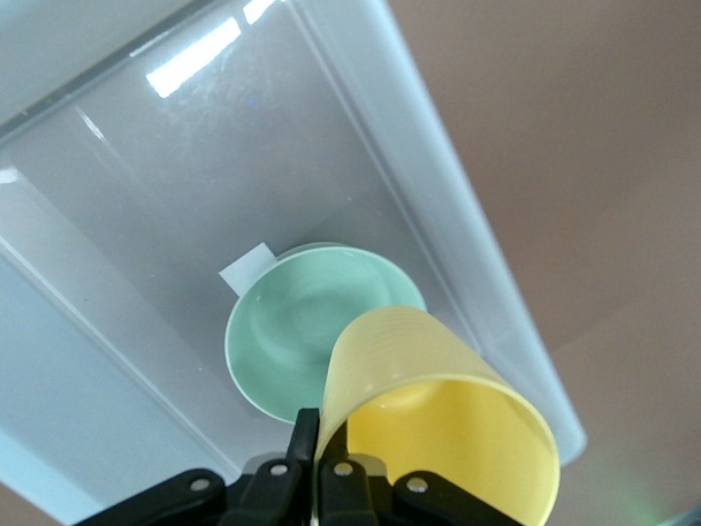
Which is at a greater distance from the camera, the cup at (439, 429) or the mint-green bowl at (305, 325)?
The mint-green bowl is the more distant one.

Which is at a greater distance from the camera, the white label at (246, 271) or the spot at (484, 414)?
The white label at (246, 271) is the more distant one.

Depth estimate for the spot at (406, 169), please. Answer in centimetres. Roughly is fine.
Approximately 28 cm.

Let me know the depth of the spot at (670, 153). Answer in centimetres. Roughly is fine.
31 cm, roughly.

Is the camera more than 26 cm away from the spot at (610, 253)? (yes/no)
Yes.

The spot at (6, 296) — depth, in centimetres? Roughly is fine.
Looks like 25 cm.

